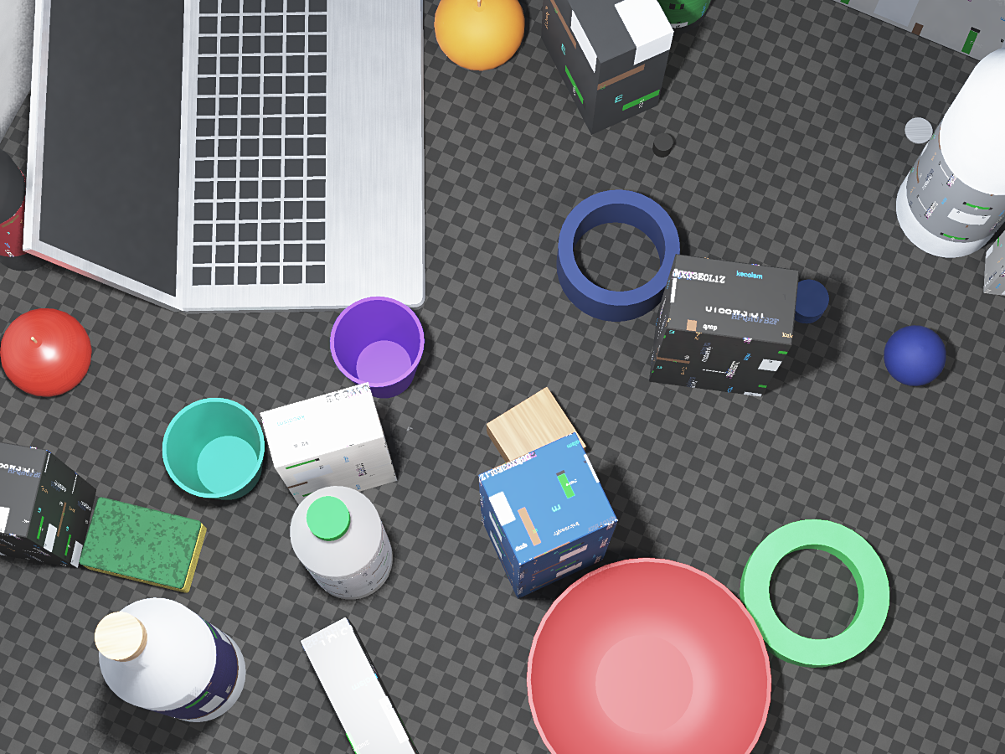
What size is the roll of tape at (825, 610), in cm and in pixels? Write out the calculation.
True size ≈ 11.4 cm
Opposite edges: (782, 527), (850, 657)
Size in pixels = √((850 − 782)² + (657 − 527)²) = 147 px
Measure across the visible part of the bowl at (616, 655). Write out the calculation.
True size ≈ 18.4 cm
Opposite edges: (529, 655), (767, 655)
Size in pixels = 767 − 529 = 238 px
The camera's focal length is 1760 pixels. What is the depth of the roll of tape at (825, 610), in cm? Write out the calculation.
Distance = focal length × true size / size in pixels = 1760 × 11.4 / 147 = 136.5 cm
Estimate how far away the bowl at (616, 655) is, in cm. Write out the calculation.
Distance = focal length × true size / size in pixels = 1760 × 18.4 / 238 = 136.1 cm
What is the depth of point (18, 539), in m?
1.294
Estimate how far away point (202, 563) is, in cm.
142.9
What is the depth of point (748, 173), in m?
1.510
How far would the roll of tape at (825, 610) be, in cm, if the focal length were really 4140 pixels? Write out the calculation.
Distance = focal length × true size / size in pixels = 4140 × 11.4 / 147 = 321.1 cm
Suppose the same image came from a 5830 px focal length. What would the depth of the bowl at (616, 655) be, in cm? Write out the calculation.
Distance = focal length × true size / size in pixels = 5830 × 18.4 / 238 = 450.7 cm
